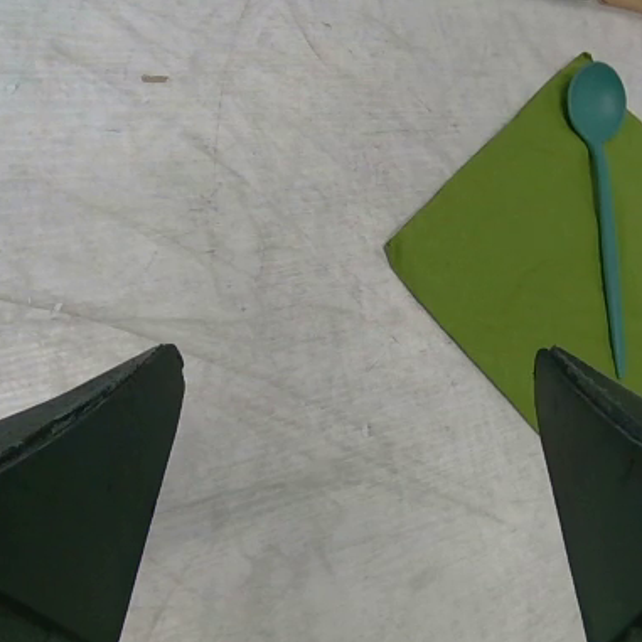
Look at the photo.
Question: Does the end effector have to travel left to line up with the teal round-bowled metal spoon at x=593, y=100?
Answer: no

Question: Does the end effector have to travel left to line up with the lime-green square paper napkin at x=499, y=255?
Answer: no

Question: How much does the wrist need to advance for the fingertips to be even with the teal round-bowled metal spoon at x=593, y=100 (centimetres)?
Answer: Estimated 24.0 cm.

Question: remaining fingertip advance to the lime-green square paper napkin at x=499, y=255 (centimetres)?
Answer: 13.8 cm along the approach axis.

